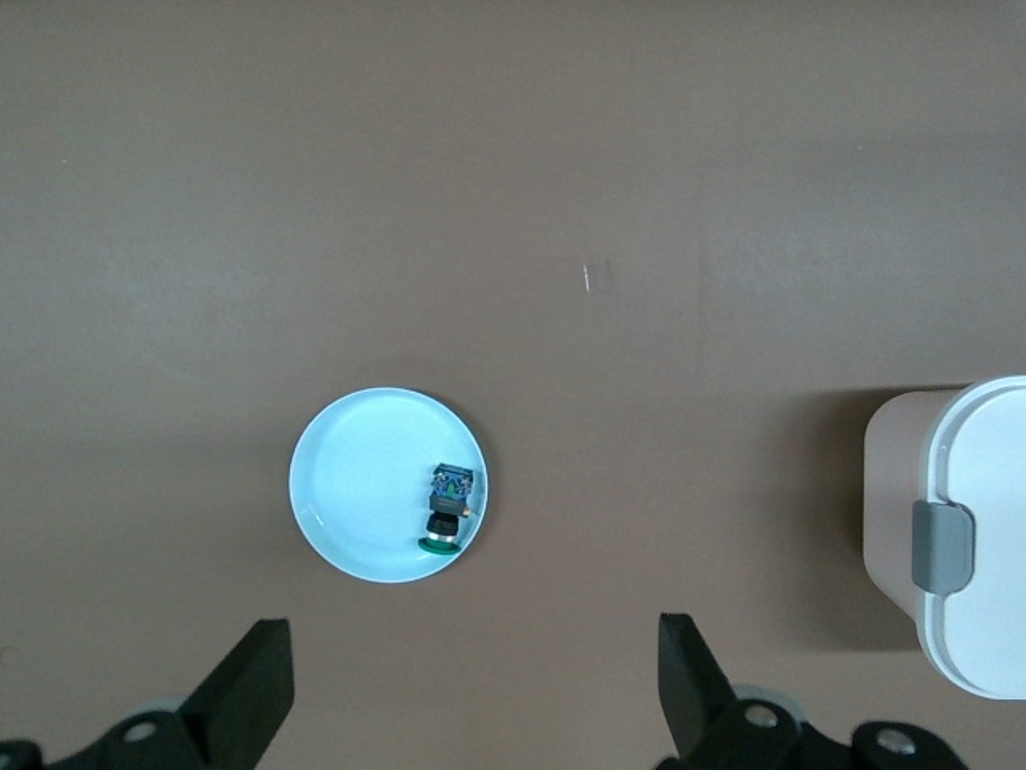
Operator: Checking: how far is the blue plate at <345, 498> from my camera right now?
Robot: 59.0 centimetres
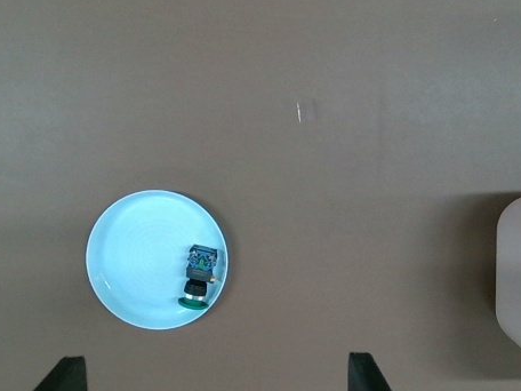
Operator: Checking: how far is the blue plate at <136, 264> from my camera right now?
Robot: 58.9 centimetres
